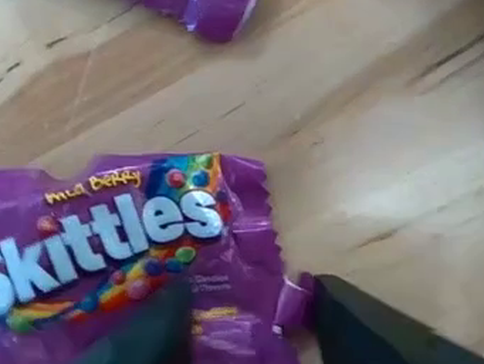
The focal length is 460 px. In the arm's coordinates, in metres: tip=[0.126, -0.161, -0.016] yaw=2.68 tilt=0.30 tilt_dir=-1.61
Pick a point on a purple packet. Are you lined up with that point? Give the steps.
Purple packet: at (37, 252)
Going straight down, the gripper lands at: (264, 296)
Offset right in the image ≈ -0.049 m
Offset up in the image ≈ 0.011 m
Image right, in the arm's axes = (cos(yaw), sin(yaw)) = (cos(2.68), sin(2.68)) = (-0.895, 0.445)
Image up, in the arm's axes = (-sin(yaw), cos(yaw)) = (-0.445, -0.895)
Move = offset right · image right + offset up · image up = -0.049 · (-0.895, 0.445) + 0.011 · (-0.445, -0.895) = (0.039, -0.032) m
Target = tip + move = (0.126, -0.161) + (0.039, -0.032) = (0.165, -0.193) m
Length of the move = √(0.039² + (-0.032)²) = 0.050 m
Lined up (within 0.02 m)? 0.050 ≥ 0.02, so no
